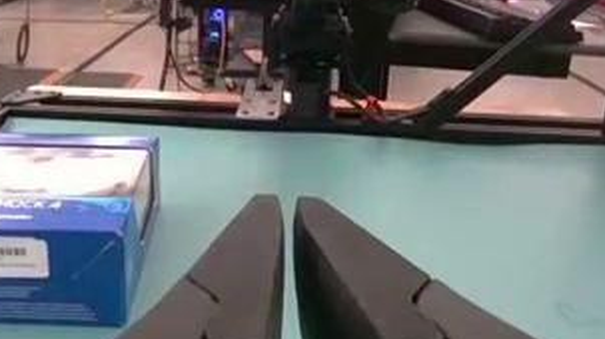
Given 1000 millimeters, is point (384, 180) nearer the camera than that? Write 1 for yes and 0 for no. 1
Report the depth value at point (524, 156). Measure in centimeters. It's roughly 78.8 centimeters from the lens.
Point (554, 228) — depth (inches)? Close to 24.4 inches.
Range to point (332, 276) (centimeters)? Roughly 8.1 centimeters from the viewpoint.
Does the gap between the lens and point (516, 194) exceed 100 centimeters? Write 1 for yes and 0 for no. 0
